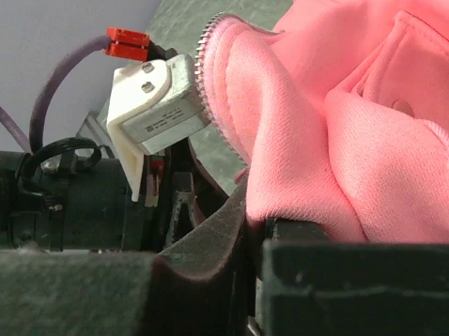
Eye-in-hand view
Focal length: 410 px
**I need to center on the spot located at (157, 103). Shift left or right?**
left

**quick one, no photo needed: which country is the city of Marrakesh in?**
Marrakesh is in Morocco.

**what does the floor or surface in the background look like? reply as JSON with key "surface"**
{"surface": "plain grey-green"}

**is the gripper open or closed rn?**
Looks closed on pink fabric

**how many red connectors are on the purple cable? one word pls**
One

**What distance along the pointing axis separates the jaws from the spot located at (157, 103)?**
5.2 cm

